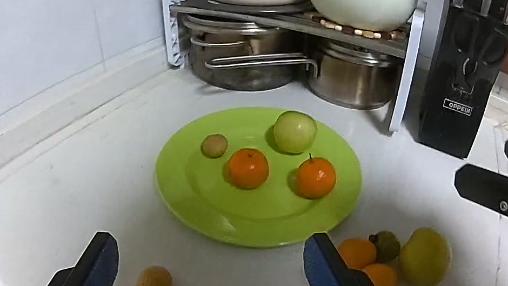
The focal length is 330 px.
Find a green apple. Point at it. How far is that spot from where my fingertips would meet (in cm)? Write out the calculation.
Where the fingertips would meet: at (210, 239), depth ≈ 13.1 cm
Green apple: at (294, 132), depth ≈ 35.9 cm
Forward = object depth - fingertip depth = 35.9 - 13.1 = 22.8 cm
Right of the fingertips ≈ 9.3 cm
Down from the fingertips ≈ -5.7 cm
Straight-line distance = √(forward² + right² + down²) = √(22.8² + 9.3² + (-5.7)²) = 25.3 cm
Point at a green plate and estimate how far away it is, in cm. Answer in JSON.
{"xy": [174, 188], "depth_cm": 33.1}
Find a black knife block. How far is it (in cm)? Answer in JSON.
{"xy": [466, 77], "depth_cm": 31.5}
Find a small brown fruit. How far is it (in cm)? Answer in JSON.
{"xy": [215, 146], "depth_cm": 37.2}
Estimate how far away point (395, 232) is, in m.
0.29
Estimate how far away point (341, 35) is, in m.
0.37
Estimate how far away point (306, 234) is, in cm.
27.5
